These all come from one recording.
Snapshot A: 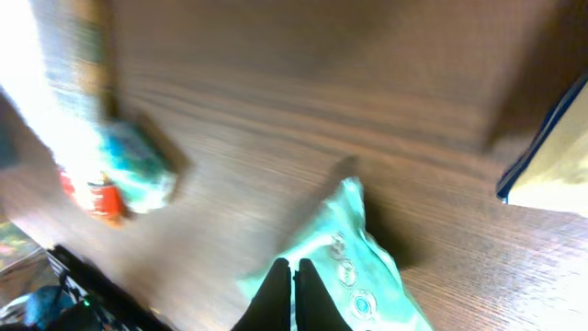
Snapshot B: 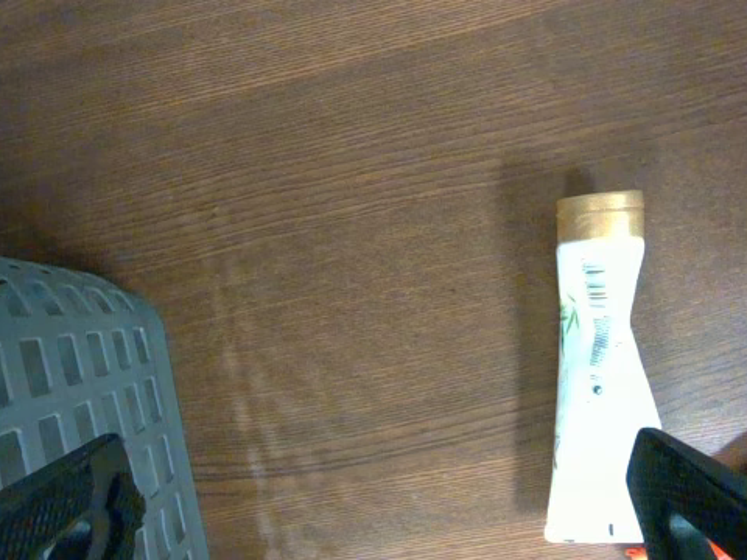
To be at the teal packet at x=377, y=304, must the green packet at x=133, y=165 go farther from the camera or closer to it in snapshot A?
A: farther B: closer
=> B
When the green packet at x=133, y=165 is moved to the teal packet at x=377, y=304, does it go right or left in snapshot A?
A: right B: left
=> A
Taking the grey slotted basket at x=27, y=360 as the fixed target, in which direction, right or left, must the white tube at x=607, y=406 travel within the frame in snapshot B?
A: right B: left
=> B
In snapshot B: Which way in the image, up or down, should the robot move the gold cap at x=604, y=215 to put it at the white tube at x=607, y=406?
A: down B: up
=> A
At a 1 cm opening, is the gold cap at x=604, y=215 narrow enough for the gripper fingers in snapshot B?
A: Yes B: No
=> B
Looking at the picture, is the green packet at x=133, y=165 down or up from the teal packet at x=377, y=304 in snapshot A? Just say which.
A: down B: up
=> B
